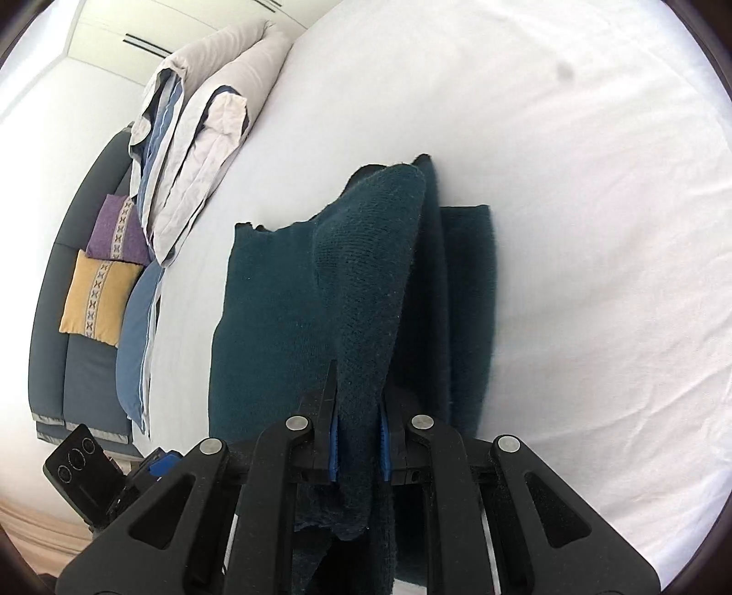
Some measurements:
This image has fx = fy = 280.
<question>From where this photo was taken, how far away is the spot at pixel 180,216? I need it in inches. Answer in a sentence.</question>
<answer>The camera is 28.0 inches from the spot at pixel 180,216.</answer>
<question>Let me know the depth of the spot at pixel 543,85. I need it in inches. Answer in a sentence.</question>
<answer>It's 4.8 inches away.</answer>
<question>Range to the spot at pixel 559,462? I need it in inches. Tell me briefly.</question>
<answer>Around 3.4 inches.</answer>
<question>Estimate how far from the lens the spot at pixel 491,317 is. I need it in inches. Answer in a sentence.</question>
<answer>That's 5.2 inches.</answer>
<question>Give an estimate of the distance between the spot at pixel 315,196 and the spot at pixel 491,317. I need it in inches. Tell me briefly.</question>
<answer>roughly 8.2 inches</answer>
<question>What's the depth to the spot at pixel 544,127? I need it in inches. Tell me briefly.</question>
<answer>Maybe 4.8 inches.</answer>
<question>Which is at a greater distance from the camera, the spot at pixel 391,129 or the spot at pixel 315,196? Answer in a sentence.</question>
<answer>The spot at pixel 315,196 sits farther back.</answer>
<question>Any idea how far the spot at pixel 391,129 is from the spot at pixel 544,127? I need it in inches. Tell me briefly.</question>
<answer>Estimated: 5.3 inches.</answer>
